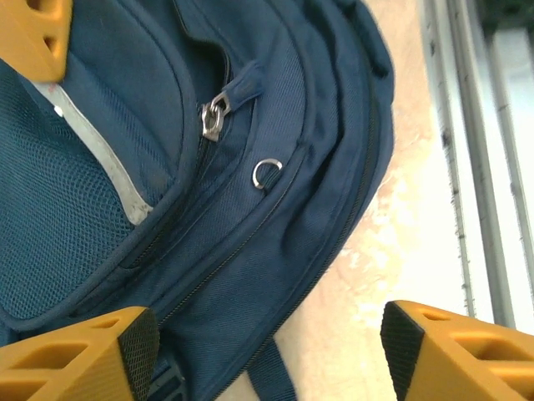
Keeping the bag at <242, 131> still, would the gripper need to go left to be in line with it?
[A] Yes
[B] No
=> A
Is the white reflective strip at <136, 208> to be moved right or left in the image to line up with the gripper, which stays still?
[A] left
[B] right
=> B
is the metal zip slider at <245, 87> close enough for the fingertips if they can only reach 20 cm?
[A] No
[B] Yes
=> B
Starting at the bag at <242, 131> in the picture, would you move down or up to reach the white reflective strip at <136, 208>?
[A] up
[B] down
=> B
